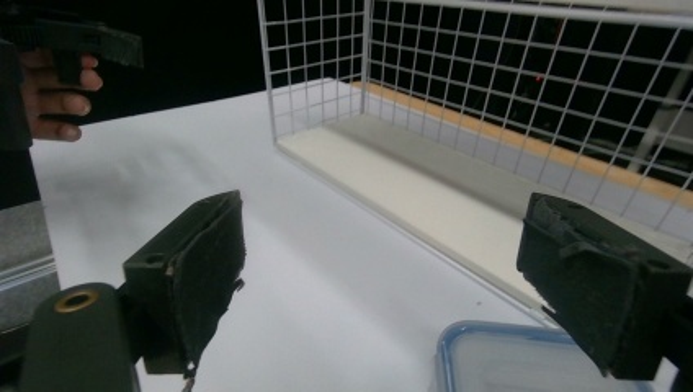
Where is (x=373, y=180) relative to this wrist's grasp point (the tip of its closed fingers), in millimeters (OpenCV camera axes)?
(20, -22, 261)

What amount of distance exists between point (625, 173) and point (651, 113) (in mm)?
71

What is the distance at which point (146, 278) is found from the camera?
0.063 metres

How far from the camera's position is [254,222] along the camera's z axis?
1.086 ft

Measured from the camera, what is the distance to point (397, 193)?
0.353m

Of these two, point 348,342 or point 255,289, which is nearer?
point 348,342

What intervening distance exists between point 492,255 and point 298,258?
0.511 ft

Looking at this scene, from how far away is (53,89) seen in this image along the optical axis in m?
0.303

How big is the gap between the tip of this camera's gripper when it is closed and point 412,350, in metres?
0.149

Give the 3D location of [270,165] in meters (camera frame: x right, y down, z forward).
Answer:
(-0.089, -0.035, 0.422)

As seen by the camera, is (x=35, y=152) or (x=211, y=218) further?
(x=35, y=152)

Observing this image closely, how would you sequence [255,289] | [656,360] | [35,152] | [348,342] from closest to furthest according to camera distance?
[656,360] < [348,342] < [255,289] < [35,152]

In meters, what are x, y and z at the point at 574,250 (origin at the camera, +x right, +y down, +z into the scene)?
(0.045, 0.011, 0.069)

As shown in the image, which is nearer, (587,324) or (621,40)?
(587,324)

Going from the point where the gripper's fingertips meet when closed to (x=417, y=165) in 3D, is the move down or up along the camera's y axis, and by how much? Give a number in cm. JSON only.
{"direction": "up", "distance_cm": 4.0}

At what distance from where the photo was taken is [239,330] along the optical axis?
0.234 metres

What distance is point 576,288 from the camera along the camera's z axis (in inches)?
2.76

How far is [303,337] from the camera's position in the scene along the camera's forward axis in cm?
23.1

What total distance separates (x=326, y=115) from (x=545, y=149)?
308mm

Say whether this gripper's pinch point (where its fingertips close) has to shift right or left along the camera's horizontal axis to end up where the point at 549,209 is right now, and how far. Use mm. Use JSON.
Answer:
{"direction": "right", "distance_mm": 37}

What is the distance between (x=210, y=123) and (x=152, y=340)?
0.510 metres

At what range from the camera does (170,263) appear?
0.063m

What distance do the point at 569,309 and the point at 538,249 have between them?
0.015 metres

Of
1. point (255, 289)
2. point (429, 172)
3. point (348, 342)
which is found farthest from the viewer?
point (429, 172)

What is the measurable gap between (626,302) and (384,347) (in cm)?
18.7

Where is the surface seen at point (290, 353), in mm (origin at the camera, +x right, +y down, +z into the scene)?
(-35, 99, 221)

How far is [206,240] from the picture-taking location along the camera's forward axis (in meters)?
0.074
